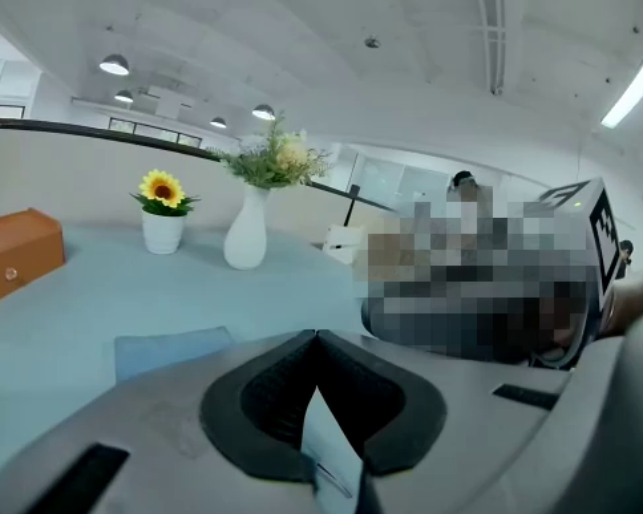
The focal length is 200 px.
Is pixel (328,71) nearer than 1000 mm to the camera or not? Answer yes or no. No
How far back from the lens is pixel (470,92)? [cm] 225.1 cm.
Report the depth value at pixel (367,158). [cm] Around 459.5 cm.
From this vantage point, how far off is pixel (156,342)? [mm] It's roughly 198 mm from the lens.
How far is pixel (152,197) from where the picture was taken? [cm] Depth: 31.9 cm.
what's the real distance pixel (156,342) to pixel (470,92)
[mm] Somewhere around 4401 mm.
